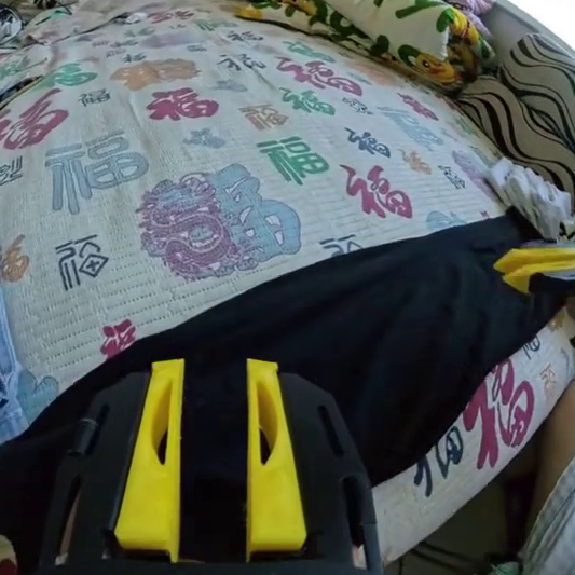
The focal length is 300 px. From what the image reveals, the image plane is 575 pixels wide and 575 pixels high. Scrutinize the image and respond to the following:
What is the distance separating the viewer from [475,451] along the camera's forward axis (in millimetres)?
352

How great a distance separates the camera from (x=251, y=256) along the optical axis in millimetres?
388

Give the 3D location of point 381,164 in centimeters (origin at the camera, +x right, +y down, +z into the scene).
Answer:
(19.2, -24.7, 58.9)

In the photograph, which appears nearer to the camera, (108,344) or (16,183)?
(108,344)

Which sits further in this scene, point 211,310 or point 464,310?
point 464,310

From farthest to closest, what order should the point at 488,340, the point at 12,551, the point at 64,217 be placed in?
the point at 488,340, the point at 64,217, the point at 12,551

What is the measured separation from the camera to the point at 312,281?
37.7 cm

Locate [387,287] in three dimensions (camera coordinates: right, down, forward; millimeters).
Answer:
(132, -4, 397)

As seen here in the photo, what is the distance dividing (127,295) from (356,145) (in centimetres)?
52.7

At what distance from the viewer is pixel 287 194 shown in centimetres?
46.5

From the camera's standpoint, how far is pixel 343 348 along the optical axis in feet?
1.060

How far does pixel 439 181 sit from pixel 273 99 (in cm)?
39.6

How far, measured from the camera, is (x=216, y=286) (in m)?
0.354

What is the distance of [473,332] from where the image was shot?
1.316 ft

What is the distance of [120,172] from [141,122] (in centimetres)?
15.5

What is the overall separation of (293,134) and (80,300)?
1.567ft

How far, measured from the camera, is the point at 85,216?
35.5cm

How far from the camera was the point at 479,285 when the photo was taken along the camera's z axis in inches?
18.04

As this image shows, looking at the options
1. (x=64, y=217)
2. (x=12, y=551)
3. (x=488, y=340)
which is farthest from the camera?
(x=488, y=340)

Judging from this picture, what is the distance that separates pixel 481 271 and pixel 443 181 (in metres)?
0.267

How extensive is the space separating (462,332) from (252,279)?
29.4 cm

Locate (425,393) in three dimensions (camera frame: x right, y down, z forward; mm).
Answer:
(167, 113, 329)

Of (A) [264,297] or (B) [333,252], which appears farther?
(B) [333,252]
